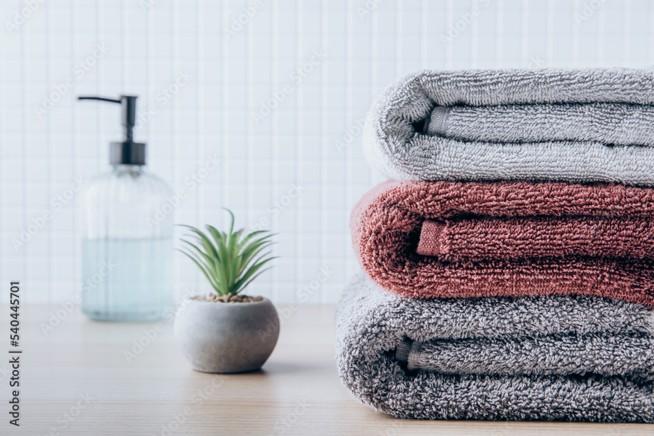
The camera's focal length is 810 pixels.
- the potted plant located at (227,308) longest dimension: 4 in
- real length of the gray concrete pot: 3 in
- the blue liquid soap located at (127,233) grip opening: 3 in
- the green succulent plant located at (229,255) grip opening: 3 in
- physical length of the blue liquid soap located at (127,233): 8 in
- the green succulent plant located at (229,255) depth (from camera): 22 in
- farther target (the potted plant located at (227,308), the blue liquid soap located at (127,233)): the blue liquid soap
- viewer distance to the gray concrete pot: 21 in
